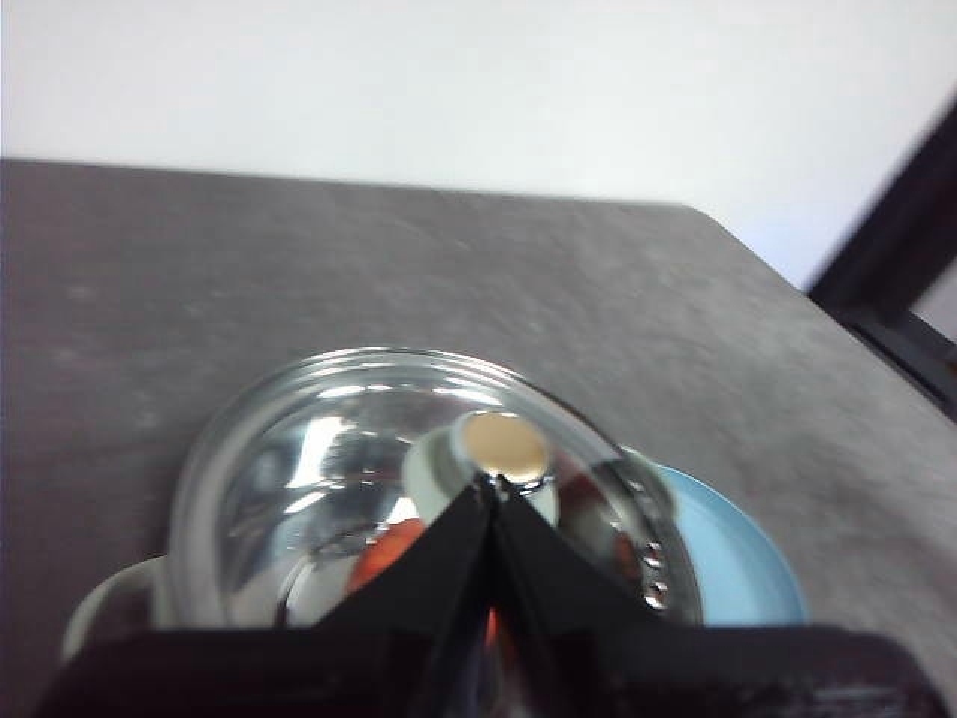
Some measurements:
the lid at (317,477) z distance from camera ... 0.367 meters.
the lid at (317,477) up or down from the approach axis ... Down.
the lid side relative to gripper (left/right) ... Left.
